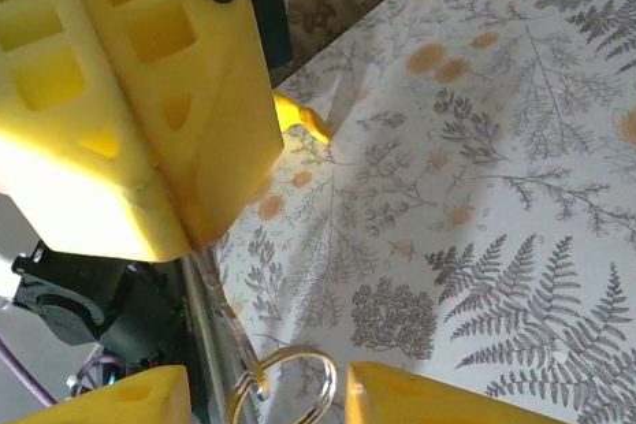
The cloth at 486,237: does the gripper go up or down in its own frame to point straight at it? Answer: Down
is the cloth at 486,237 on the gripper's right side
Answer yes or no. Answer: Yes
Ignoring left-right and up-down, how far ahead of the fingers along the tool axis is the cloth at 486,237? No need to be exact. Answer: 23 cm
